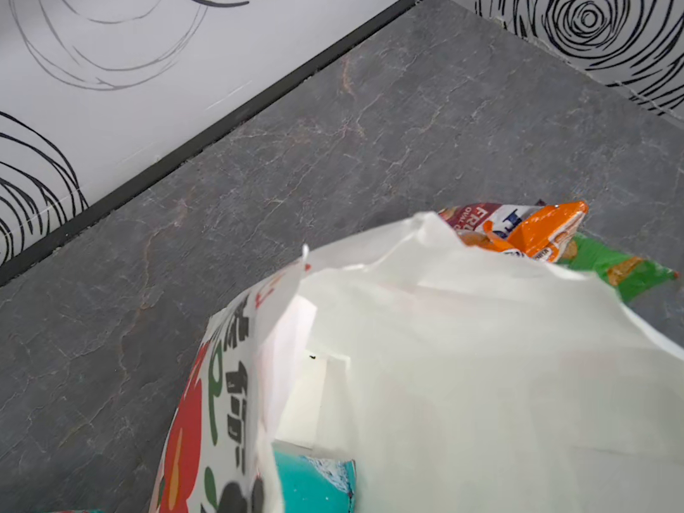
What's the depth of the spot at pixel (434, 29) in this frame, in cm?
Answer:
I'd estimate 63.6 centimetres.
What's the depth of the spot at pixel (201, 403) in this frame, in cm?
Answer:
I'd estimate 12.1 centimetres.
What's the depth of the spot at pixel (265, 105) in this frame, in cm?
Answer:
I'd estimate 55.8 centimetres.
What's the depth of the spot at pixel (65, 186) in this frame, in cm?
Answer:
I'd estimate 42.6 centimetres.
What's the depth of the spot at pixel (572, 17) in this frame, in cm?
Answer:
I'd estimate 65.1 centimetres.
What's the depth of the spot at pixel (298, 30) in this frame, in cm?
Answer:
I'd estimate 55.7 centimetres.
